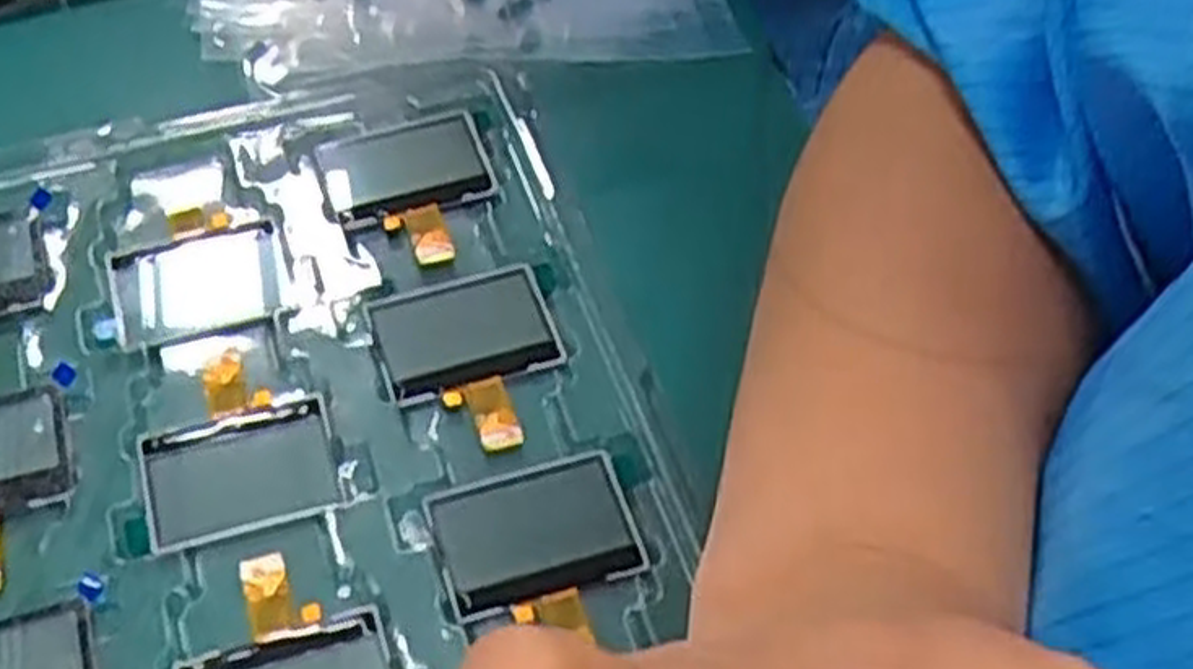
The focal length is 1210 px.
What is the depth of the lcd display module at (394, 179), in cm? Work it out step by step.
Endpoints: (325, 198), (488, 157)
Actual size ≈ 4.7 cm
Size in pixels = √((488 − 325)² + (198 − 157)²) = 168 px
Distance from the camera = focal length × actual size / size in pixels = 1210 × 4.7 / 168 = 33.9 cm
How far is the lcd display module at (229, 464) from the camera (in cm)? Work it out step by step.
Endpoints: (144, 495), (333, 446)
Actual size ≈ 4.8 cm
Size in pixels = √((333 − 144)² + (495 − 446)²) = 195 px
Distance from the camera = focal length × actual size / size in pixels = 1210 × 4.8 / 195 = 29.8 cm
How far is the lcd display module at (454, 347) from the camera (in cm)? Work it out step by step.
Endpoints: (387, 389), (563, 344)
Actual size ≈ 4.7 cm
Size in pixels = √((563 − 387)² + (389 − 344)²) = 182 px
Distance from the camera = focal length × actual size / size in pixels = 1210 × 4.7 / 182 = 31.2 cm
